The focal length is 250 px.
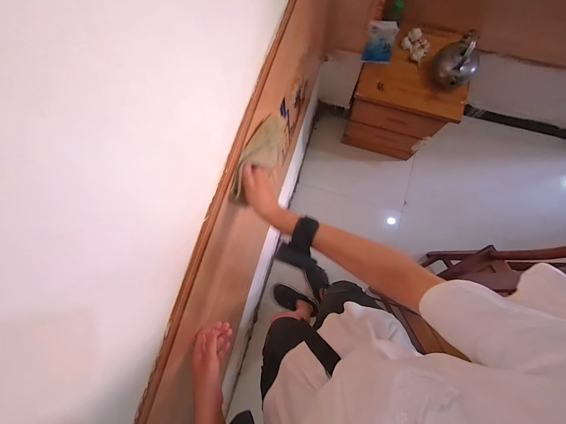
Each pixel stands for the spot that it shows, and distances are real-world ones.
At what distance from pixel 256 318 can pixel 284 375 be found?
0.896 m

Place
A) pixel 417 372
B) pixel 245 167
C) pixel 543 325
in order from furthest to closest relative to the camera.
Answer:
pixel 245 167 → pixel 417 372 → pixel 543 325

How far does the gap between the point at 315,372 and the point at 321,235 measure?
23.1 cm

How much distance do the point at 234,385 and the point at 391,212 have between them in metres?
1.262

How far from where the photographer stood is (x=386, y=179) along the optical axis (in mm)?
1512

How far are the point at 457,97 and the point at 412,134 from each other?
263 mm

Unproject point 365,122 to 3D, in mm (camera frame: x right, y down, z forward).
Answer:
(431, -469, 1334)

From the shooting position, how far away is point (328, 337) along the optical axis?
47.3cm

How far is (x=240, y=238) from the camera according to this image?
904 mm

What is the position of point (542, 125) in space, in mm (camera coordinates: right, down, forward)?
(1541, -517, 1511)

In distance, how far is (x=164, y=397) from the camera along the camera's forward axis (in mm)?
406

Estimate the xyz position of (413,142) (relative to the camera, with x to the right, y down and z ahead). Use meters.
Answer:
(0.691, -0.370, 1.347)

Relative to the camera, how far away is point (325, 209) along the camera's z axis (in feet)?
5.534

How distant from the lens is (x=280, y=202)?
1.314 metres

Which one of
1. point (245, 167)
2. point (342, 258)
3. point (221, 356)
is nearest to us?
point (342, 258)

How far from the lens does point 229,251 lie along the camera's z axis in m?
0.868

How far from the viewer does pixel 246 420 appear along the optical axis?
1.304 feet

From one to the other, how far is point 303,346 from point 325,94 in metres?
1.415

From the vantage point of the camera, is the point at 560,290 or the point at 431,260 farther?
the point at 431,260

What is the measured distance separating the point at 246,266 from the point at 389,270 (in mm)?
641

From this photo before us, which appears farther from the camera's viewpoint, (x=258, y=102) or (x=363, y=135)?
(x=363, y=135)

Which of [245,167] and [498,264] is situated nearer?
[245,167]

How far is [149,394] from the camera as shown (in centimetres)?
34.6
